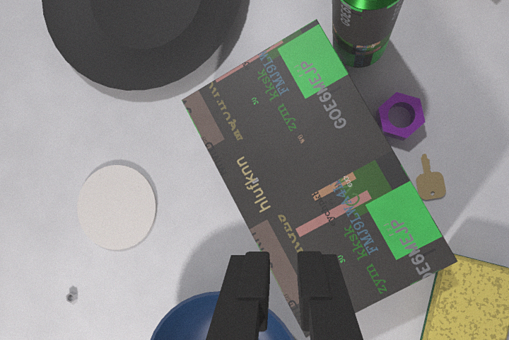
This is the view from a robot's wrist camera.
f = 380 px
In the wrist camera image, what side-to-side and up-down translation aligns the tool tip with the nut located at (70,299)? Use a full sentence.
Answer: The horizontal and vertical correction to target the nut located at (70,299) is 23.0 cm to the left and 16.1 cm down.
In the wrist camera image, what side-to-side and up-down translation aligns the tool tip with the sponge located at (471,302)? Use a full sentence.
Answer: The horizontal and vertical correction to target the sponge located at (471,302) is 16.6 cm to the right and 12.0 cm down.
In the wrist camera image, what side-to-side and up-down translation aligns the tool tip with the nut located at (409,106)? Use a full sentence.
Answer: The horizontal and vertical correction to target the nut located at (409,106) is 12.0 cm to the right and 4.6 cm up.
